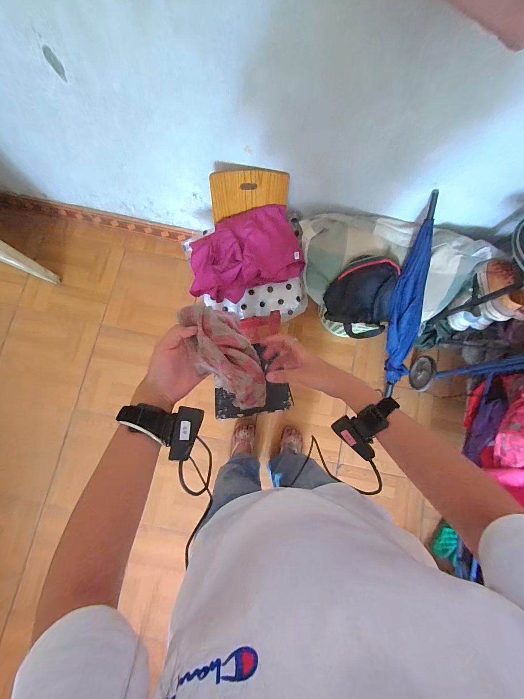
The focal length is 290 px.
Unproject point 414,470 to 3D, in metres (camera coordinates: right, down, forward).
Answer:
(0.198, 0.157, 0.384)

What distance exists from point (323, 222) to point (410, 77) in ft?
1.297

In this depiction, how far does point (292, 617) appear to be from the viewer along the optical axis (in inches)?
8.21

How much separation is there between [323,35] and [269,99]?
0.162 m

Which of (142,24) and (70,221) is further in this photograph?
(70,221)

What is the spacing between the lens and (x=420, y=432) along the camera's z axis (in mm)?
387

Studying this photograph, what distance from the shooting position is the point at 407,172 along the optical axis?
827 mm

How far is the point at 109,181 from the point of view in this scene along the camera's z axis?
111.9cm

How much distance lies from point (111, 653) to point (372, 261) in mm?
1072

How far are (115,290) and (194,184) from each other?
2.142ft

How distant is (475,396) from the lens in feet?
3.238

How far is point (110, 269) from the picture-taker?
138.0cm

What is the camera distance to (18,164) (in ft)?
3.698

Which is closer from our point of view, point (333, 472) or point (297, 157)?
point (297, 157)

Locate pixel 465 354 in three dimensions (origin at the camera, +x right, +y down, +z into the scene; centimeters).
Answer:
(91.6, 2.2, 132.7)

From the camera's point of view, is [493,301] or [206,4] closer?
[206,4]

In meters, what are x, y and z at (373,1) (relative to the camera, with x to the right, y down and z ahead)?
(0.202, -0.630, 0.533)

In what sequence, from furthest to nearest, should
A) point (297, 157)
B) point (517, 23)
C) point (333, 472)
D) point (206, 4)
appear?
1. point (333, 472)
2. point (297, 157)
3. point (206, 4)
4. point (517, 23)

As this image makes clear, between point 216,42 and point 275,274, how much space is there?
21.84 inches

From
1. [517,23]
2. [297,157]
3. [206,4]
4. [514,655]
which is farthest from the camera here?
[297,157]

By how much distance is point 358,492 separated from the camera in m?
0.495

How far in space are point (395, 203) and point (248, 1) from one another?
0.610m

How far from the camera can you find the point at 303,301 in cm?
111.6
